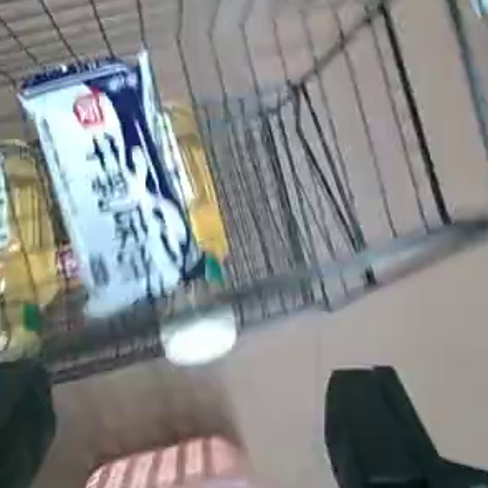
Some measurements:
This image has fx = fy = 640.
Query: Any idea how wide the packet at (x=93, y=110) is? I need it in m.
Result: 0.038 m
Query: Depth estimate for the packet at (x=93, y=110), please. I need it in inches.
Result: 8.8 in
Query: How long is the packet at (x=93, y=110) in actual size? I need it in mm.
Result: 86 mm
